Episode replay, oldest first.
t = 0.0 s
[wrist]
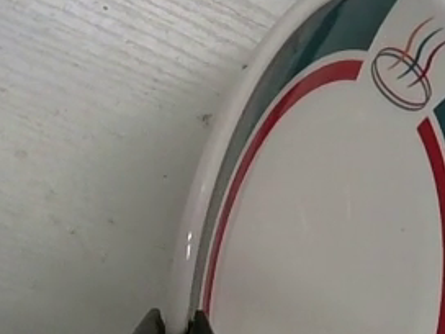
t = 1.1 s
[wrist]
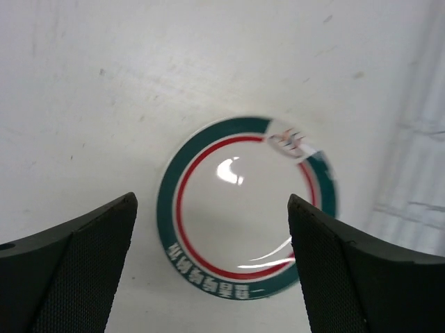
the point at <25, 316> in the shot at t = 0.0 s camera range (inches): 9.3
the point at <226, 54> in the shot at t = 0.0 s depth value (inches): 9.9
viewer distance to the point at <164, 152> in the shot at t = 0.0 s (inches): 9.7
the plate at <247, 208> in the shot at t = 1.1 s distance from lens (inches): 12.0
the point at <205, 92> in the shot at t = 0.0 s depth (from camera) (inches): 9.8
